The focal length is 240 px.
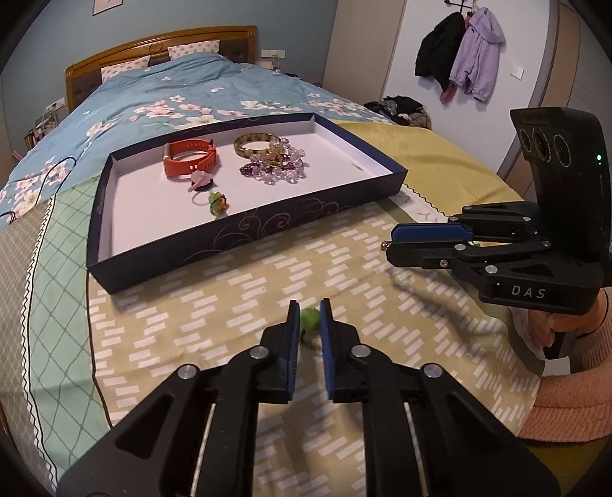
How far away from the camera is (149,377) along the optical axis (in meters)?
0.094

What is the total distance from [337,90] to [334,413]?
8.795 feet

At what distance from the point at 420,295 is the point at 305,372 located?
10.3 cm

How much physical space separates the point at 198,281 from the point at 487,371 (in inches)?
8.59

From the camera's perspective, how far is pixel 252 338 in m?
0.125

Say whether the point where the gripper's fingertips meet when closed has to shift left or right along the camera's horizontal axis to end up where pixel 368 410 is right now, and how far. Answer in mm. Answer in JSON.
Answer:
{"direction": "right", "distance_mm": 17}

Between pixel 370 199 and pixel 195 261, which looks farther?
pixel 370 199

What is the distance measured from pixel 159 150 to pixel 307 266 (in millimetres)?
231

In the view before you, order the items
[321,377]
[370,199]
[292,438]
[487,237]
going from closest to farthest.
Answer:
[292,438] → [321,377] → [487,237] → [370,199]

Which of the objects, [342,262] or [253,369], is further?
[342,262]

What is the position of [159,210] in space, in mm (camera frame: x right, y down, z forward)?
(-134, -32, 179)

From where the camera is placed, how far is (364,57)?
1631mm

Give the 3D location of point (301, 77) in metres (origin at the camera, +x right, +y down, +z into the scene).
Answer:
(-0.083, -1.842, 2.081)

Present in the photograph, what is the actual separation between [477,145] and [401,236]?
1625 mm

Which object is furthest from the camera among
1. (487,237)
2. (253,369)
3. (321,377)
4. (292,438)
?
(487,237)

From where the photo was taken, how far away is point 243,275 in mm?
153

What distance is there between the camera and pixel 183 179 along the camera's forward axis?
21.3cm

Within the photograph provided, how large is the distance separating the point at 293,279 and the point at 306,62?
8.817ft

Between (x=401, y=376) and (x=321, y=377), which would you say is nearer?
(x=401, y=376)

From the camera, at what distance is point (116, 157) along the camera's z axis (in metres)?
0.196

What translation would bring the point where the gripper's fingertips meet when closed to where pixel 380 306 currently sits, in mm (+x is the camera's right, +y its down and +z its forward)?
(49, 6, 22)

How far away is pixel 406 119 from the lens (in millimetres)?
1367

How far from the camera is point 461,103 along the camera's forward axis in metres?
1.140

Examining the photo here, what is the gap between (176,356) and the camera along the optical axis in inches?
4.23

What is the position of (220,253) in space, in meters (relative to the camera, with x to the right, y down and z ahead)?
(-0.064, 0.005, 0.162)

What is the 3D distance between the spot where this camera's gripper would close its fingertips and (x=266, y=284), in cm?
3.6

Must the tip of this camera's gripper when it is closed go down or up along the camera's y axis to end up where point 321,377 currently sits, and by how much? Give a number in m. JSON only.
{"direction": "down", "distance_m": 0.038}
